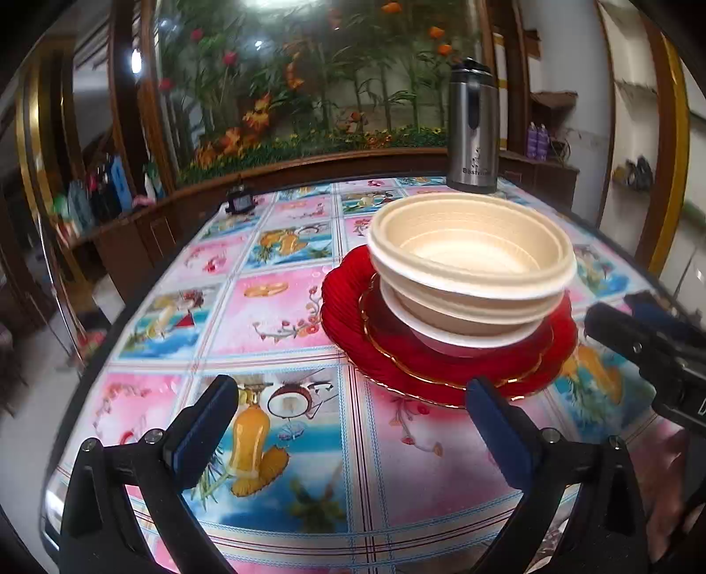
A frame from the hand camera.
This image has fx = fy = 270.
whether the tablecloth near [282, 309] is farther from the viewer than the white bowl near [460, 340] yes
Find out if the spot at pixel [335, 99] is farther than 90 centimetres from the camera yes
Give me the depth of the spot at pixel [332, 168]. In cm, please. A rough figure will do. The depth is 120 centimetres.
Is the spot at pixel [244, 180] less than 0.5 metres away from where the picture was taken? no
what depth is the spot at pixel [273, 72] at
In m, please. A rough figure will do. 0.92 metres or so.
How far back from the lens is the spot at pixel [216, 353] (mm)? I'd say 229 millimetres.
